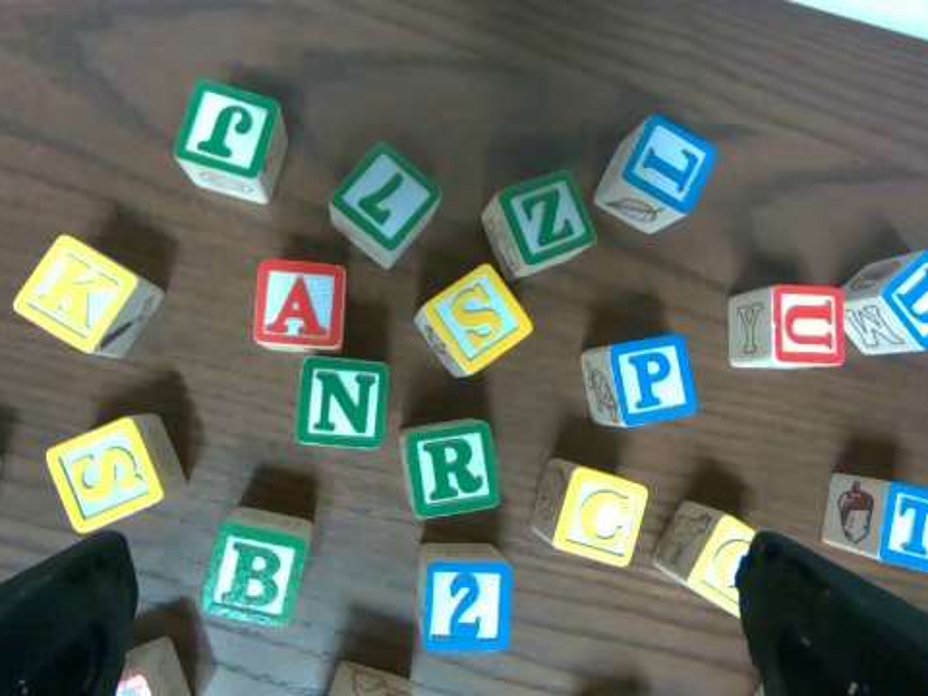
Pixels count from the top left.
you're the gripper. is the green cube at x=385, y=200 less than 30 cm from your fingertips? True or false?
true
Tell me the along-axis distance from the gripper's tips to the yellow cube at x=472, y=319. (in centimetres)
13.4
Is the closest approach of the TCP's axis to the red-lettered cube at x=300, y=289 within 3 cm? True or false?
false
Which way is the yellow cube at x=472, y=319 from the gripper, left or right?
right
Approach-axis distance from fingertips to the red-lettered cube at x=300, y=289, please. (in centimetres)
13.2
